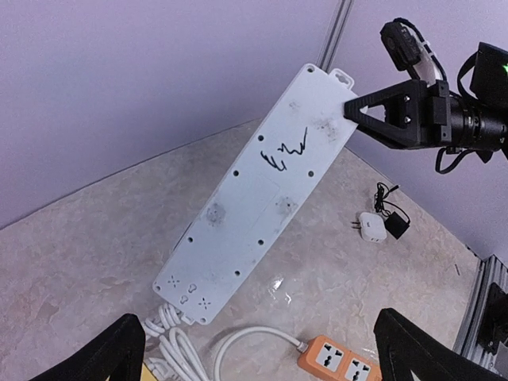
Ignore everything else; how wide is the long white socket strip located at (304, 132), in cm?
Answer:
7.7 cm or so.
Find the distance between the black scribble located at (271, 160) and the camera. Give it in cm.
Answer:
Depth: 27.0 cm.
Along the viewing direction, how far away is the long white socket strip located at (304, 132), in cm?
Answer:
Roughly 26.5 cm.
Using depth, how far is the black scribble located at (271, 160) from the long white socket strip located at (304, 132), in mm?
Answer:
Estimated: 42 mm.
